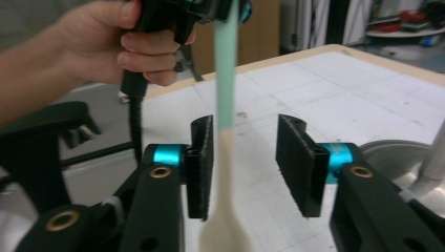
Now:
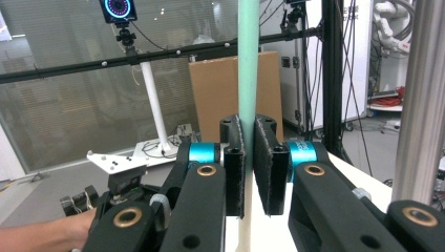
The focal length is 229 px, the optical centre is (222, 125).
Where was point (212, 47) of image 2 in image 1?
out of view
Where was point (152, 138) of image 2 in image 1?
hidden
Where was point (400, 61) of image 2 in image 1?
out of view
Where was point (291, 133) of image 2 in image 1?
hidden
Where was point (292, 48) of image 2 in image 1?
out of view
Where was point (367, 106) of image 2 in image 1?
[365, 33]
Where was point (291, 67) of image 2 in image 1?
out of view
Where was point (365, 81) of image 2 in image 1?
[368, 2]
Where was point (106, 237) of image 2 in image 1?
on the gripper
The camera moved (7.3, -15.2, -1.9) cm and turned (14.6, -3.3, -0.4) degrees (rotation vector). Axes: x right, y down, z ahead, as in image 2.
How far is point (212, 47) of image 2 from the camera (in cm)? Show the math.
Match in image 1: out of view, so can't triangulate
Depth by eye ≈ 123.9 cm
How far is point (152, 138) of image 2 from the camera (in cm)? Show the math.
Match in image 1: hidden, so can't triangulate
Depth by eye ≈ 282.8 cm
